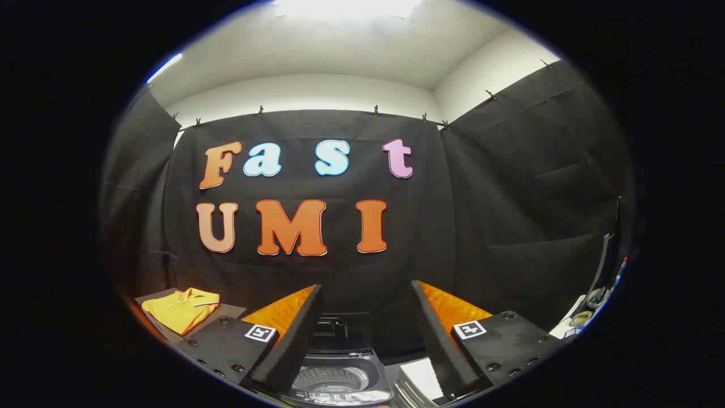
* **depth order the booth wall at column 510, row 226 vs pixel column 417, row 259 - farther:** Pixel column 417, row 259.
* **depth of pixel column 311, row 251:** 869 mm.
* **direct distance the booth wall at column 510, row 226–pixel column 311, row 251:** 1023 mm.
